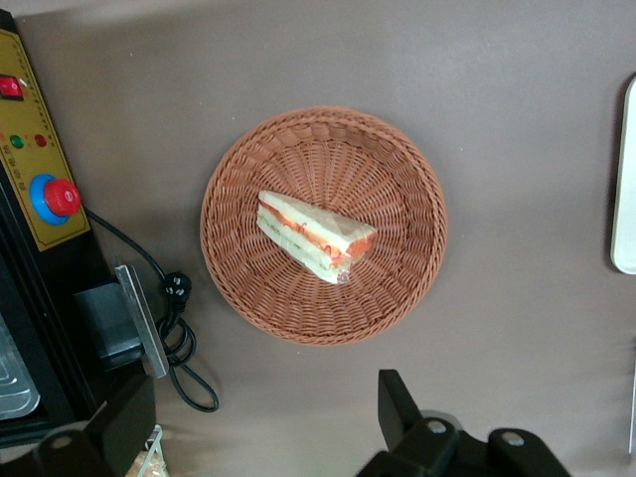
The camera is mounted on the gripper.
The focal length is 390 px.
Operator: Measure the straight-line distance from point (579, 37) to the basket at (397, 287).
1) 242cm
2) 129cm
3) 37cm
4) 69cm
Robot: 3
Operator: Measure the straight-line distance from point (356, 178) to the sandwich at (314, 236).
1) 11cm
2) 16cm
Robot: 1
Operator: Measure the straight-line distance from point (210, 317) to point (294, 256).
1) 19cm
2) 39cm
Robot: 1
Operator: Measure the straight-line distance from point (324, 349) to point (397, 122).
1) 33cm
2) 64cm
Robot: 1
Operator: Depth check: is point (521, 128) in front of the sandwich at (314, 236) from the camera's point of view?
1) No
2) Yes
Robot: 1
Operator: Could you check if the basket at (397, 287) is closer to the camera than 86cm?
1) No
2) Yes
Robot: 2
